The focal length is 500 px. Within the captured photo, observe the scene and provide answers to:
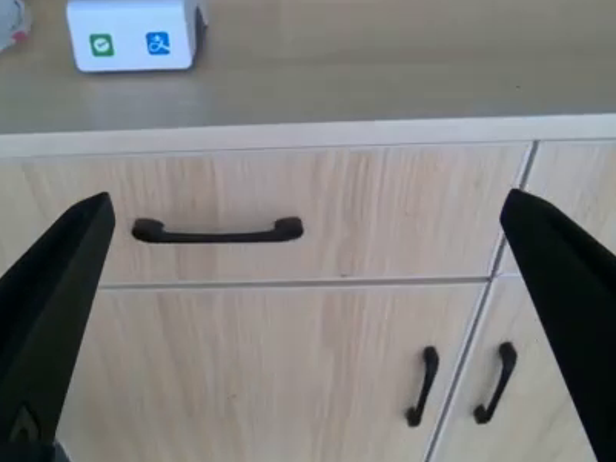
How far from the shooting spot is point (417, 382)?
21.91 inches

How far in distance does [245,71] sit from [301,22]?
12.2 cm

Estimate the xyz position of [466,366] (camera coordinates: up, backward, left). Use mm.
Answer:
(-143, -543, -165)

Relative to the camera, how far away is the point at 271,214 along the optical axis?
38.8 centimetres

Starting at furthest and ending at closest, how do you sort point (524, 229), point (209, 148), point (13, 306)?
point (209, 148) → point (524, 229) → point (13, 306)

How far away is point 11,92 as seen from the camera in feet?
1.21

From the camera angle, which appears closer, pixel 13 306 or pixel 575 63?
pixel 13 306

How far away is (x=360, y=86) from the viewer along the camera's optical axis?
1.239 feet

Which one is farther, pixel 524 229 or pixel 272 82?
pixel 272 82

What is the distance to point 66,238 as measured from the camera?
0.10 metres

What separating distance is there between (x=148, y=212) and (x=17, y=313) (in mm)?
309

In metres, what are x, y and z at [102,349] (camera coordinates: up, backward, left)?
(-0.115, -0.477, 0.200)

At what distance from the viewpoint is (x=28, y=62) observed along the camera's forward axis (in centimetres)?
41.3

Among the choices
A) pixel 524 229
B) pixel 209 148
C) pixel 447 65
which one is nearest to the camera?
pixel 524 229

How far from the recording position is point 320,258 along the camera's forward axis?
42.6 cm

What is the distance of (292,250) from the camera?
41.6 cm

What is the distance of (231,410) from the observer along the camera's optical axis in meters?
0.57

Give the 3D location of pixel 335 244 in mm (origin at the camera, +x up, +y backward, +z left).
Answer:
(-12, -416, -22)

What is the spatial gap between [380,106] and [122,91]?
0.19m

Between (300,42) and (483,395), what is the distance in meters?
0.43

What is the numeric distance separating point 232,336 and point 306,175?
0.20 m

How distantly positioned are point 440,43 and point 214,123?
0.751ft

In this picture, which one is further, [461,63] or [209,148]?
[461,63]
